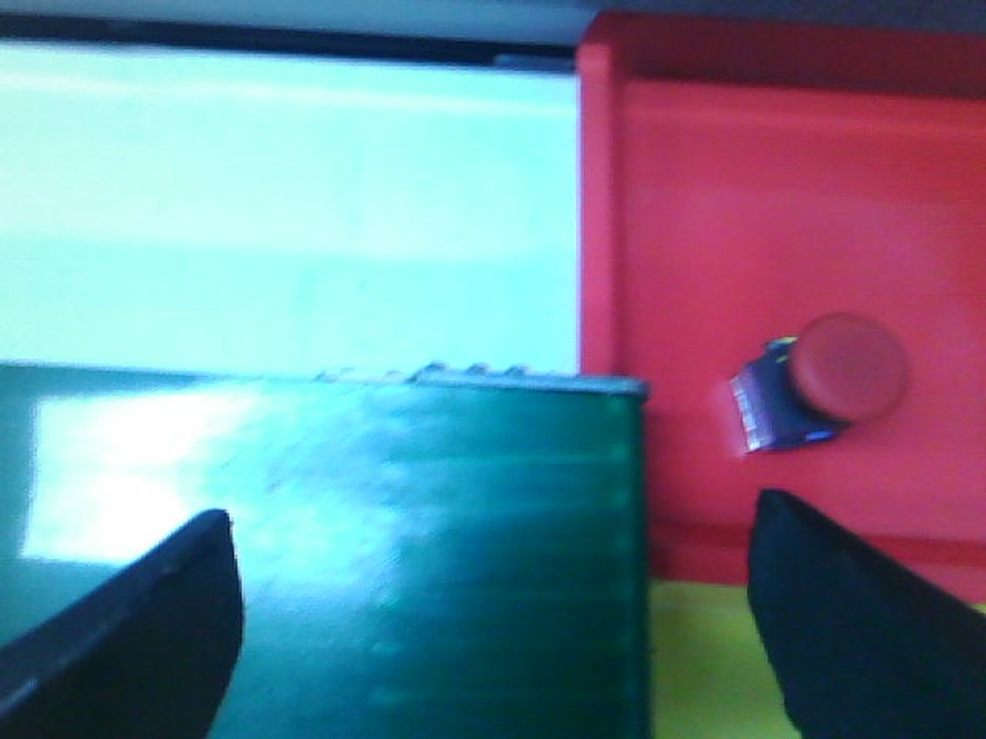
how far is the hand from the red tray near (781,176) at the finger tips
[cm]
Answer: 30.0cm.
